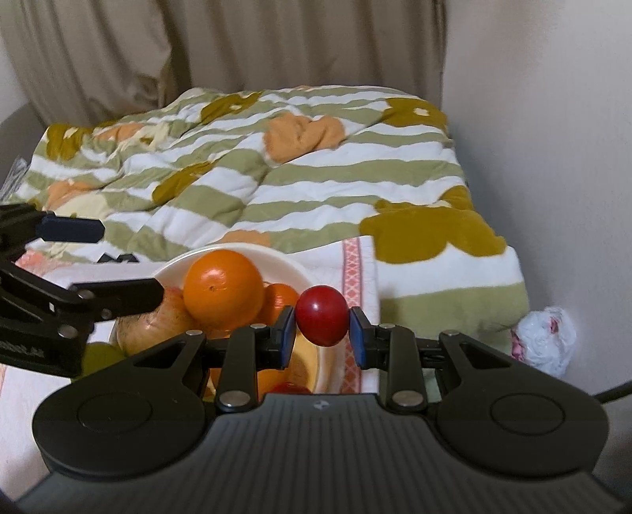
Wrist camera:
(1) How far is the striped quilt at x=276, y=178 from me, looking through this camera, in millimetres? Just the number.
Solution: 694
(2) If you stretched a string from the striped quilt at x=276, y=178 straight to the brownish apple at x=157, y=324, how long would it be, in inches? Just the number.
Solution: 22.0
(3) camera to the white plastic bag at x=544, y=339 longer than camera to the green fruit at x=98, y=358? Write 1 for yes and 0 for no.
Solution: 1
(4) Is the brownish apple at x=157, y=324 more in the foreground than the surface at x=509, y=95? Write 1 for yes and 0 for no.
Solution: 1
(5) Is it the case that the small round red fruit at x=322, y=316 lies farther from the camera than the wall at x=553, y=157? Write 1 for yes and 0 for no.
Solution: 0
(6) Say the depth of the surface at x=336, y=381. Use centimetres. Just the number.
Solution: 17.9
